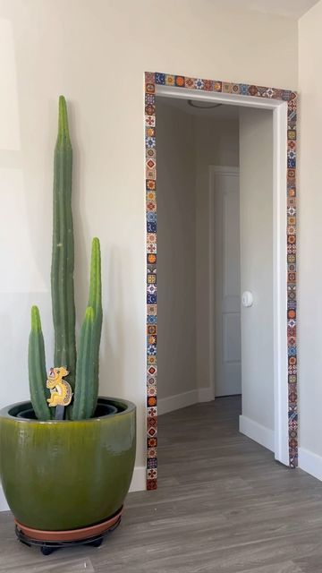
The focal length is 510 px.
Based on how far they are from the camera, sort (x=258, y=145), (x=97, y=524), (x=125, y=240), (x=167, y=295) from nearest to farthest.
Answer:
(x=97, y=524) → (x=125, y=240) → (x=258, y=145) → (x=167, y=295)

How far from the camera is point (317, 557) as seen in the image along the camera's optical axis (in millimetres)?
2004

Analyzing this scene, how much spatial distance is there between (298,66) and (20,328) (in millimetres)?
2112

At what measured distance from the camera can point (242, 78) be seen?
2.79 m

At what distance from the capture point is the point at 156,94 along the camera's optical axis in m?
2.62

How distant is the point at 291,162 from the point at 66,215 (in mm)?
1343

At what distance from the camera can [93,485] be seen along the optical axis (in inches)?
78.5

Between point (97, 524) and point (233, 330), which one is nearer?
point (97, 524)

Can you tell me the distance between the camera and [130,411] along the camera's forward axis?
7.11 ft

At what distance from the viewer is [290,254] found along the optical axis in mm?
2887

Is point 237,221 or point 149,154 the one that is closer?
point 149,154

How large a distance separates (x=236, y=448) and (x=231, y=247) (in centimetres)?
204

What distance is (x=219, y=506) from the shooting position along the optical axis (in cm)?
245

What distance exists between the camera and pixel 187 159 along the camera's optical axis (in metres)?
4.44

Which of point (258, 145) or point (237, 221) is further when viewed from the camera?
point (237, 221)

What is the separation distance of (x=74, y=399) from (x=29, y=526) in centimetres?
52

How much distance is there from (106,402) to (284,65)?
2089 millimetres

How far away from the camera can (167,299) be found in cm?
421

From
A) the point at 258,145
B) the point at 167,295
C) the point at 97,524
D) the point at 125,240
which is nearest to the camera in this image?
the point at 97,524

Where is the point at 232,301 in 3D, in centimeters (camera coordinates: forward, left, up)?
(475, -66, -14)

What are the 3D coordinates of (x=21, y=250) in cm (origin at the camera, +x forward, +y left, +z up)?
(241, 66, 17)

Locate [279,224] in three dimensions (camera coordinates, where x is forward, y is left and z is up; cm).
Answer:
(291, -68, 35)

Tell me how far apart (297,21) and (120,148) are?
1.32 meters
